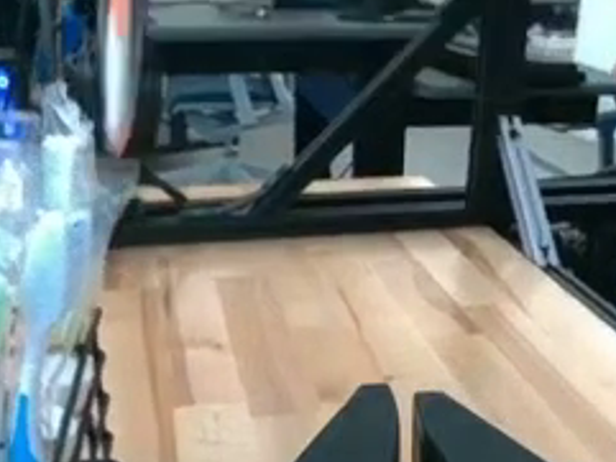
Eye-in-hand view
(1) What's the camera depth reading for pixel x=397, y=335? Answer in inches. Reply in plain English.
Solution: I'd estimate 18.3 inches.
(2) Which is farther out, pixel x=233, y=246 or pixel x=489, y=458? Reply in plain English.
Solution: Farther: pixel x=233, y=246
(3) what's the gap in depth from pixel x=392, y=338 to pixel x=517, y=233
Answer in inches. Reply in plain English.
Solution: About 6.1 inches.
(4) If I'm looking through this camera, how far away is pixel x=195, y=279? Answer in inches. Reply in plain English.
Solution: It's roughly 21.2 inches from the lens.
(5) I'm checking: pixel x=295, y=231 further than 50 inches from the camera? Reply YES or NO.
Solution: NO.
